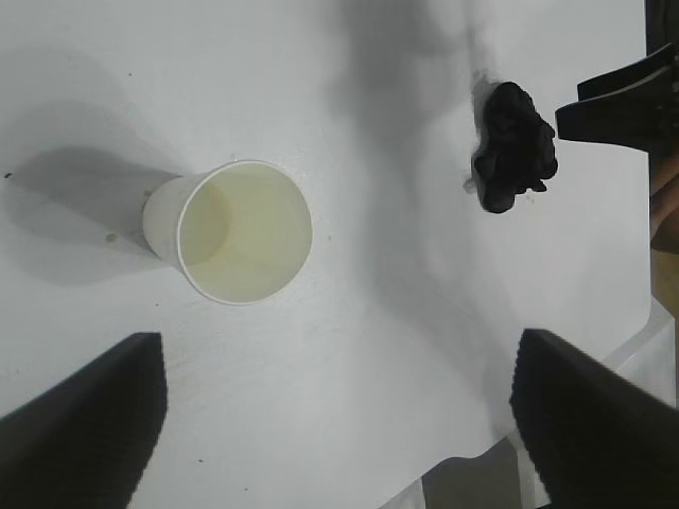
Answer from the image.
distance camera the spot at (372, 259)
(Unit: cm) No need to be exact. 41cm
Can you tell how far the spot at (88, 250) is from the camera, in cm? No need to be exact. 29cm
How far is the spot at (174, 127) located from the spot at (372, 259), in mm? 174mm
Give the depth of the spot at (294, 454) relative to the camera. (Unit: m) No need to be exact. 0.39m
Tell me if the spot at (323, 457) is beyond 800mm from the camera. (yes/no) no
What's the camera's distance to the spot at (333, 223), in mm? 385mm
